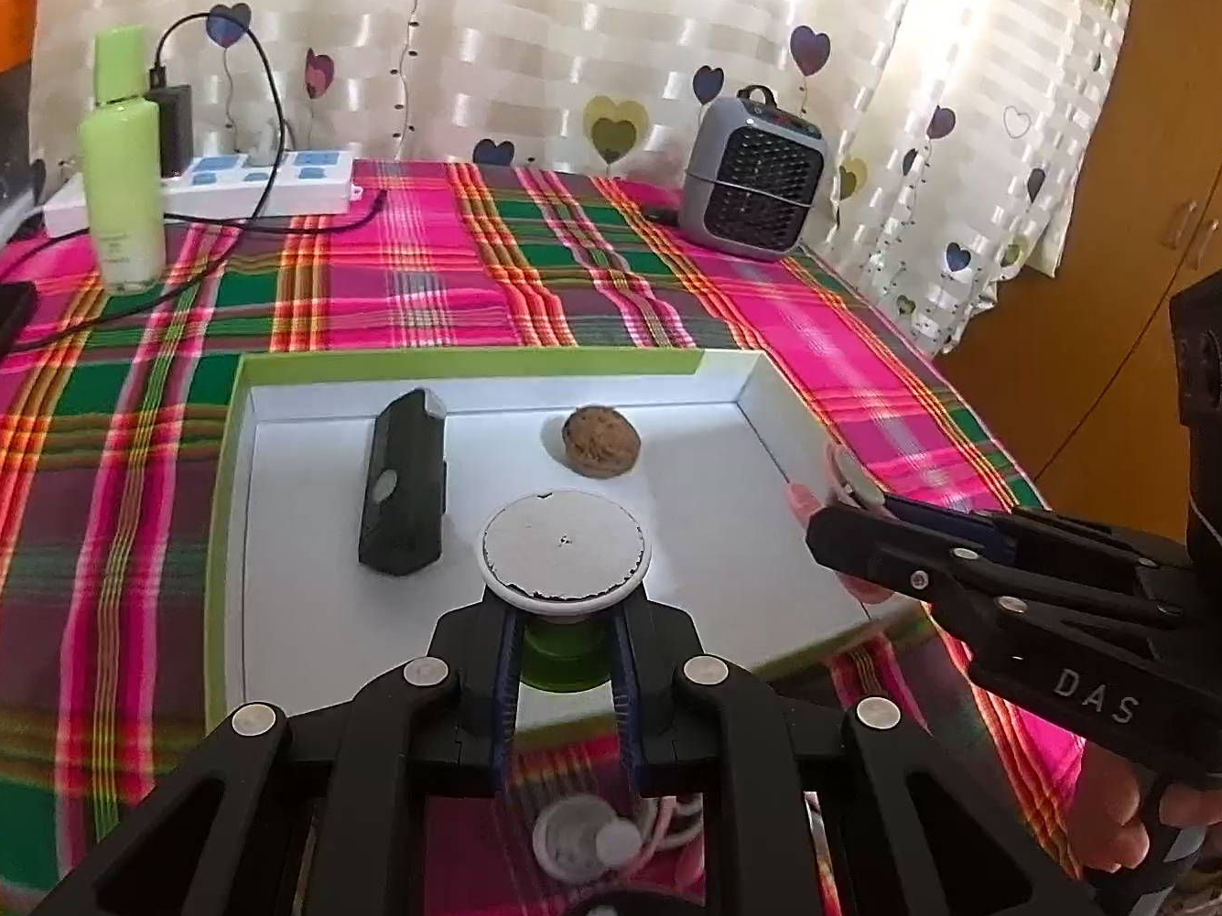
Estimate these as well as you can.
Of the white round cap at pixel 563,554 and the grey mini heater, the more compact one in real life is the white round cap.
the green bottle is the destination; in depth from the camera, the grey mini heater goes closer
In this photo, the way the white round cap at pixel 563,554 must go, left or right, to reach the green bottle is left.
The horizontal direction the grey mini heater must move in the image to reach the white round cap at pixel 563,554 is left.
